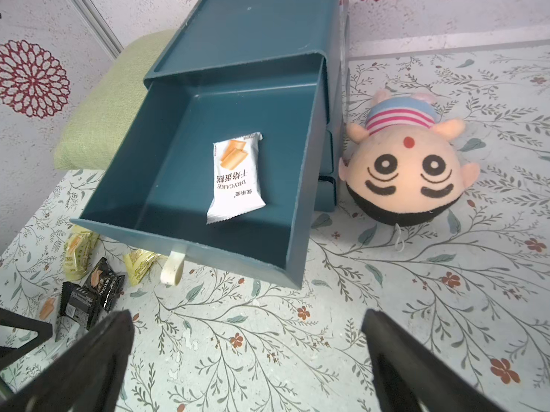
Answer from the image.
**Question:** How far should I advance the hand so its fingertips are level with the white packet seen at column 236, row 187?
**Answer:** around 135 millimeters

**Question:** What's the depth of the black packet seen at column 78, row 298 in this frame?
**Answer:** around 395 millimeters

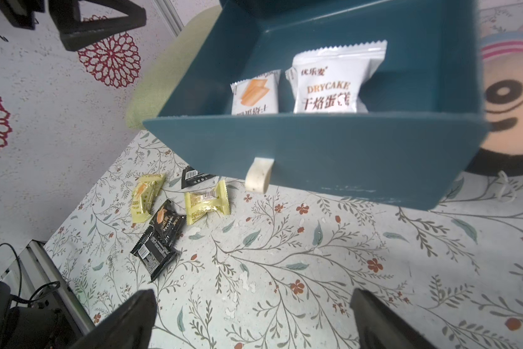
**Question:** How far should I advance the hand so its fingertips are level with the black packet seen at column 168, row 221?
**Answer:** around 234 millimeters

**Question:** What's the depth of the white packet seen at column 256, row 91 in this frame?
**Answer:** around 197 millimeters

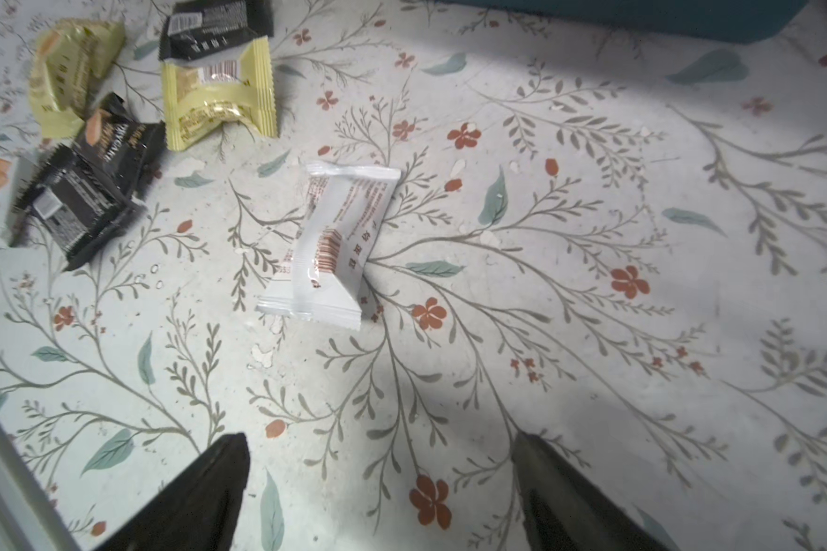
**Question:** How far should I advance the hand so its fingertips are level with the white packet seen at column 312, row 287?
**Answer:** around 67 millimeters

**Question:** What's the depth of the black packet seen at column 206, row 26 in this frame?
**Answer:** around 233 millimeters

